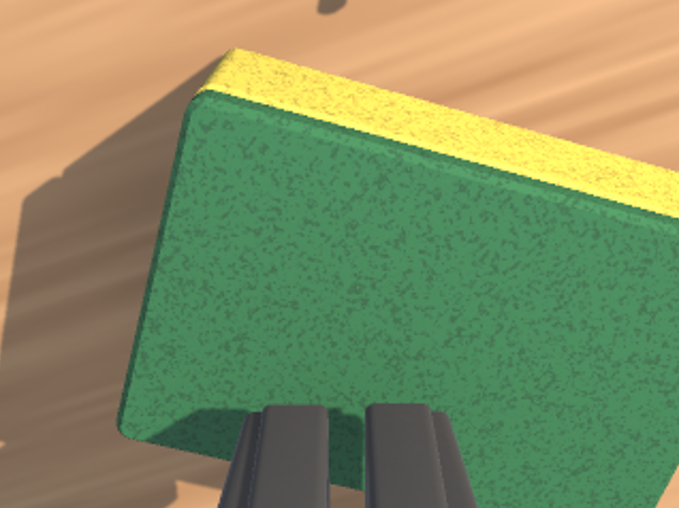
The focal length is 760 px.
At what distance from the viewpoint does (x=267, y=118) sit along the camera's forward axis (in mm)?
97

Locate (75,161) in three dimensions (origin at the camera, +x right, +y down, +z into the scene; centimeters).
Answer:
(-4.8, -1.7, 13.7)

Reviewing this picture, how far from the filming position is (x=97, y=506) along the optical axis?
0.172 m

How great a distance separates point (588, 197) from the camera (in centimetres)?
10.4

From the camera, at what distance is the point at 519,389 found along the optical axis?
115mm

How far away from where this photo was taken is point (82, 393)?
0.159m

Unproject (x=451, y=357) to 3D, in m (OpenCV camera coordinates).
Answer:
(0.016, 0.015, 0.112)

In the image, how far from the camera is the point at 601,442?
0.119 m

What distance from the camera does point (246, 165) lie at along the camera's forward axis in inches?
3.90

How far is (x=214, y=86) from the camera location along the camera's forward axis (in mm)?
102
